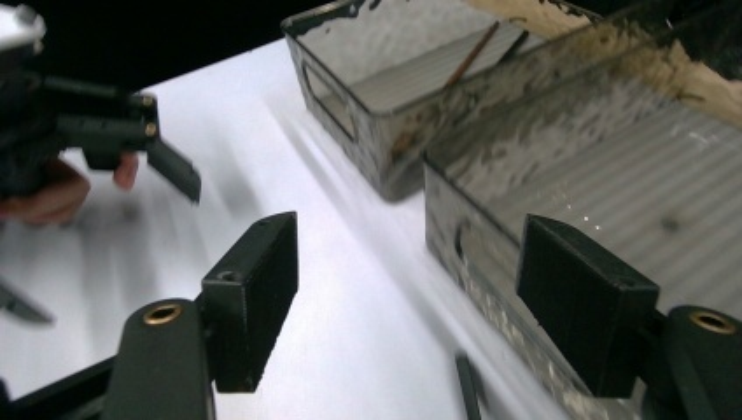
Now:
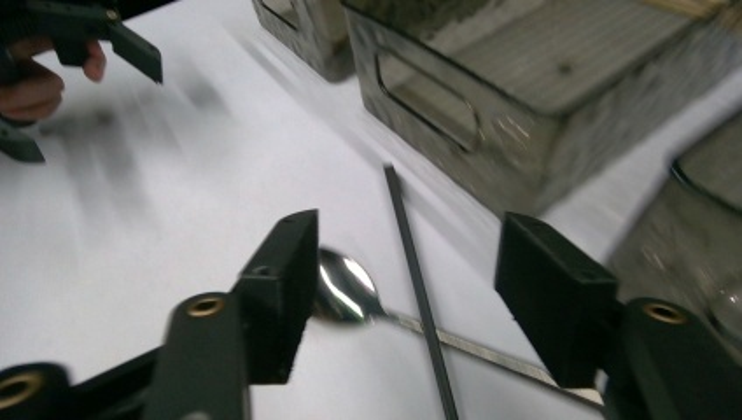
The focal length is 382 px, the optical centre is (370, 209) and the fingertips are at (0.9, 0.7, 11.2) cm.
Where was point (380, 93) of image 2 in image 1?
[454, 255]
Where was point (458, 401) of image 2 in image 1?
out of view
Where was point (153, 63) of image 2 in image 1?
[192, 187]
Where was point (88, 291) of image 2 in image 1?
out of view
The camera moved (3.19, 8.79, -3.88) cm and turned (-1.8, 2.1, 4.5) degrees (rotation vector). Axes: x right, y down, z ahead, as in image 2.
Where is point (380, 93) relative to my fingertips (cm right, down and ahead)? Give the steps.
In image 1: (454, 255)
Lens distortion: small
Corrected for the turn = (454, 255) rotated by (1.8, -2.1, -4.5) degrees = (442, 236)
Shift in y = 236 − 93 = 143 px
Pixels from centre = 236 − 209 = 27 px
Depth = (focal length × move down − pixels from centre × move ahead) / shift = (382 × 8.79 − 27 × (-3.88)) / 143 = (3357.78 − (-104.76)) / 143 = 3462.54 / 143 = 24.2 cm
Right of the camera = (x − centre x) × depth / focal length = (380 − 370) × 24.2 / 382 = 0.6 cm
Down from the camera = (y − centre y) × depth / focal length = (93 − 209) × 24.2 / 382 = -7.3 cm
Offset = (right, down, depth) − fingertips = (0.6, -7.3, 24.2) − (0.9, 0.7, 11.2) = (-0.3, -8.0, 13.0) cm
If I closed now, would that point be between the fingertips? no
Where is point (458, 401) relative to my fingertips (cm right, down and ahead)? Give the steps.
In image 1: out of view, so can't triangulate
Depth ≈ 15.6 cm
Right of the camera = (x − centre x) × depth / focal length = (458 − 370) × 15.6 / 382 = 3.6 cm
Down from the camera = (y − centre y) × depth / focal length = (401 − 209) × 15.6 / 382 = 7.8 cm
Offset = (right, down, depth) − fingertips = (3.6, 7.8, 15.6) − (0.9, 0.7, 11.2) = (2.7, 7.1, 4.4) cm
If I closed now, would that point be between the fingertips? no
